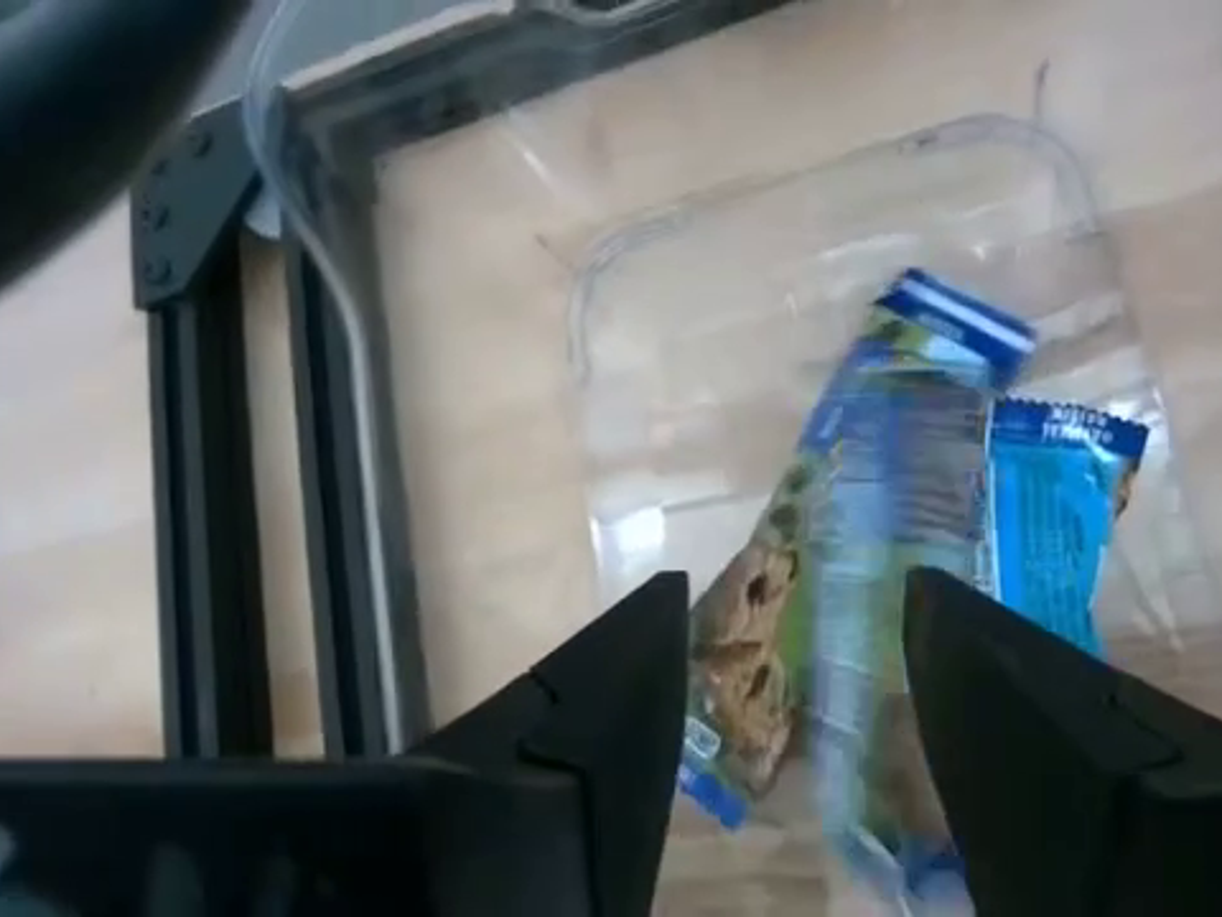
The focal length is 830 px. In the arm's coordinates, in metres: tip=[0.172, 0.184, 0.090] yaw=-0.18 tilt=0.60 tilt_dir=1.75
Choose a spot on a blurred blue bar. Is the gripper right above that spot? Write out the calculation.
Blurred blue bar: at (887, 510)
Spot straight below the gripper: (856, 623)
Gap right in the image: about 0.008 m
Gap up in the image: about 0.025 m
Image right, in the arm's axes = (cos(yaw), sin(yaw)) = (cos(-0.18), sin(-0.18)) = (0.984, -0.179)
Image up, in the arm's axes = (-sin(yaw), cos(yaw)) = (0.179, 0.984)
Move = gap right * image right + gap up * image up = 0.008 * (0.984, -0.179) + 0.025 * (0.179, 0.984) = (0.012, 0.023) m
Target = tip + move = (0.172, 0.184) + (0.012, 0.023) = (0.184, 0.207) m
Distance to move = sqrt(0.012^2 + 0.023^2) = 0.026 m
Lined up (within 0.02 m)? 0.026 >= 0.02, so no
